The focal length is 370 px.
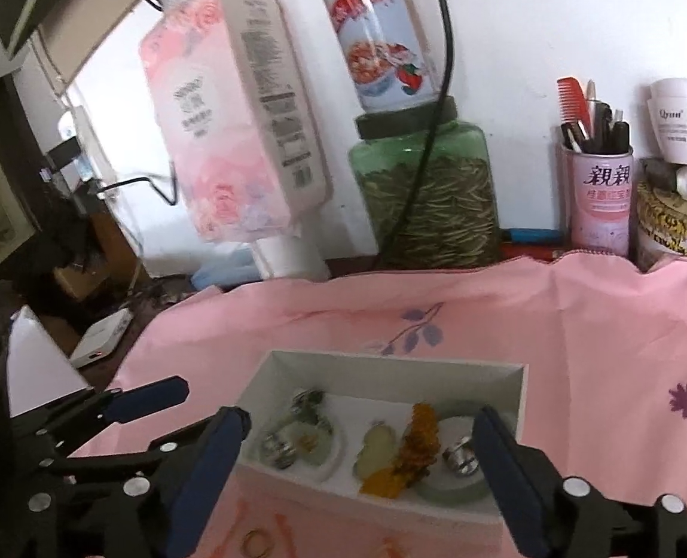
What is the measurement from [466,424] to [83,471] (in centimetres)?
21.5

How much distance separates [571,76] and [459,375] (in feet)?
0.90

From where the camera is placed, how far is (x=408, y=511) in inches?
5.53

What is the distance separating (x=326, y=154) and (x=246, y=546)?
37.4 cm

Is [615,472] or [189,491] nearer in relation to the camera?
[189,491]

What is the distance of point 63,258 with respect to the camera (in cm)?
194.5

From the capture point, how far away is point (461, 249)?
11.59 inches

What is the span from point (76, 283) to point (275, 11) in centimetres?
251.5

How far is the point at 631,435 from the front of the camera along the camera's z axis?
156 mm

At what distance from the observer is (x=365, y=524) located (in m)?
0.18

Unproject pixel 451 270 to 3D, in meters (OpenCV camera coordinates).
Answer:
(0.086, -0.008, 0.285)

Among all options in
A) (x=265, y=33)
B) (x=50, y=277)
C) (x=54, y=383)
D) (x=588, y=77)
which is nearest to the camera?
(x=588, y=77)

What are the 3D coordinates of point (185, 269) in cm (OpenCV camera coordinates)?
(-29.0, -2.3, 63.1)

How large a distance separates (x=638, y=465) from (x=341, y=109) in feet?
1.28

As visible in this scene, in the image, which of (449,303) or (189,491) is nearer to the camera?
(189,491)

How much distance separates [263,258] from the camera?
1.279 feet

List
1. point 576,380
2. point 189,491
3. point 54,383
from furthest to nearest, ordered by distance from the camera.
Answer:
point 54,383 > point 576,380 > point 189,491

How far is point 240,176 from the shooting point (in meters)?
0.32

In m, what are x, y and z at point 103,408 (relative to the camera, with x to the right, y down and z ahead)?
(-0.143, 0.071, 0.173)

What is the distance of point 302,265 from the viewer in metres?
0.39

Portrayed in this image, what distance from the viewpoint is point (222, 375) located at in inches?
13.39

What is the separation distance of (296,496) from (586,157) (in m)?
0.32

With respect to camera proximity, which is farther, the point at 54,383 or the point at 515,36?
the point at 54,383
